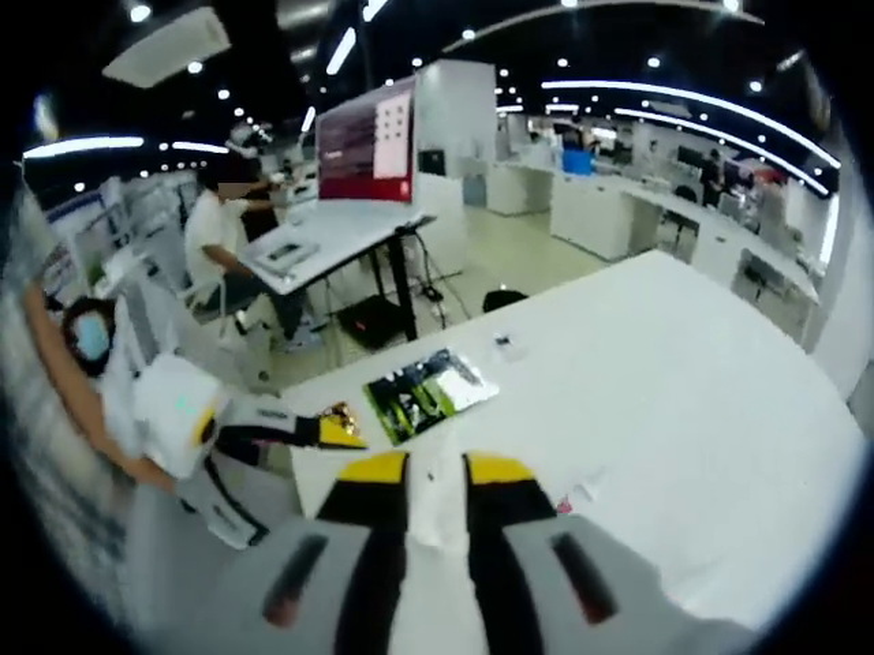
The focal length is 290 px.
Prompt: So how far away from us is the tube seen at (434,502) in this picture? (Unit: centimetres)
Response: approx. 26.0cm

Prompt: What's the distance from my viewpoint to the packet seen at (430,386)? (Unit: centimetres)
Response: approx. 39.1cm

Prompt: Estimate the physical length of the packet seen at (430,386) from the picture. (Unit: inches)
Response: approx. 6.0in

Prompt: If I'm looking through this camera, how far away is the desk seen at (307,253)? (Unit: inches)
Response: approx. 14.5in

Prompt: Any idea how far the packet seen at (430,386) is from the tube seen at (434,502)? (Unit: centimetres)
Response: approx. 16.6cm

